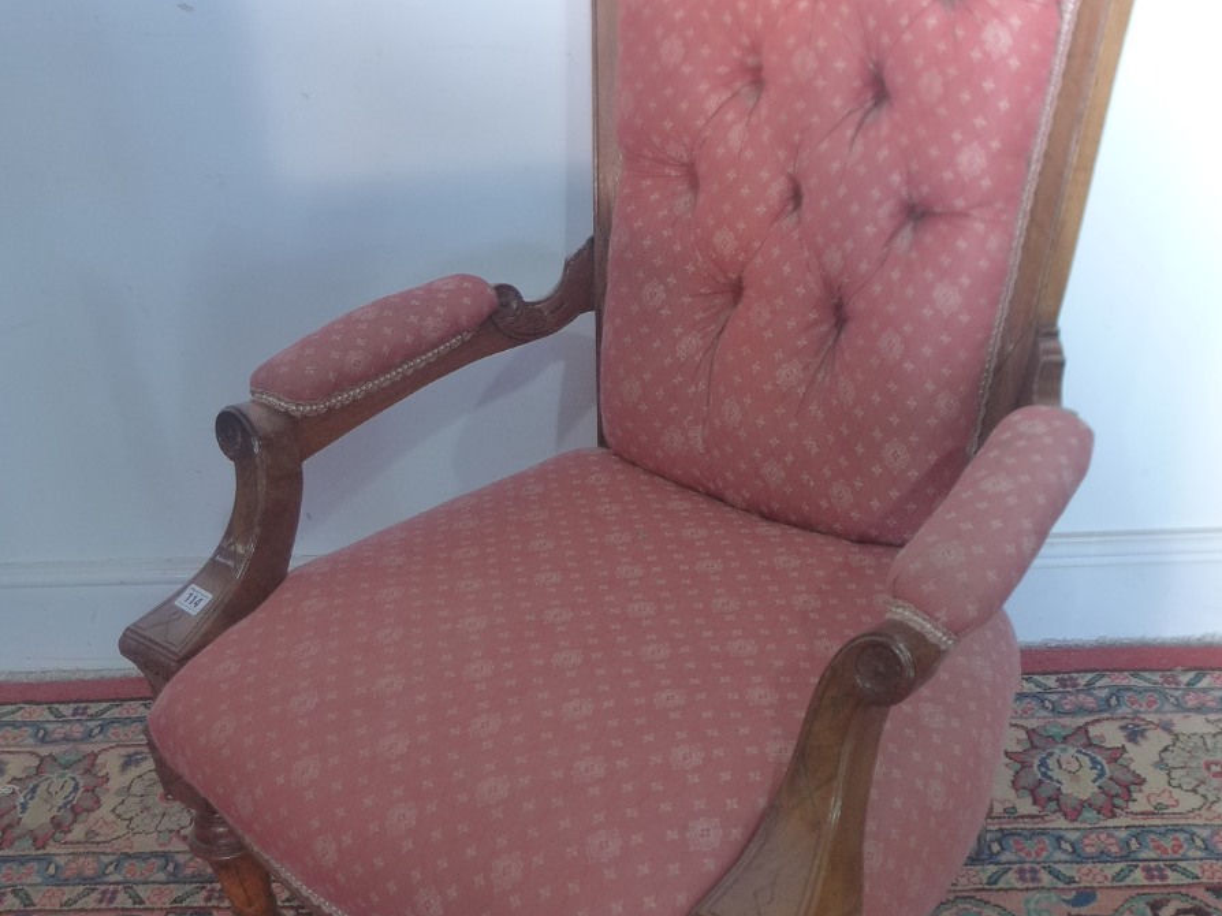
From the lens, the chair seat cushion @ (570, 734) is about 93.3 cm away.
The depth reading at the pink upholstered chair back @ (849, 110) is 105.8 cm.
